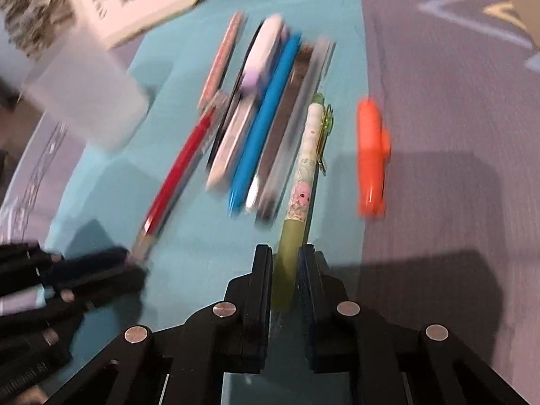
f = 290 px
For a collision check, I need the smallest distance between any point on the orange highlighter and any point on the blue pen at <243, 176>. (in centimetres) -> 5.0
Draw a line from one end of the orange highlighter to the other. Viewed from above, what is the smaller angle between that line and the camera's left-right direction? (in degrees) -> 84
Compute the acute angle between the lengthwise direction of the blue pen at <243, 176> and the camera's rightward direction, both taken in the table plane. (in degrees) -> 72
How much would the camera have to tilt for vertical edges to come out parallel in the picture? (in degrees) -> 61
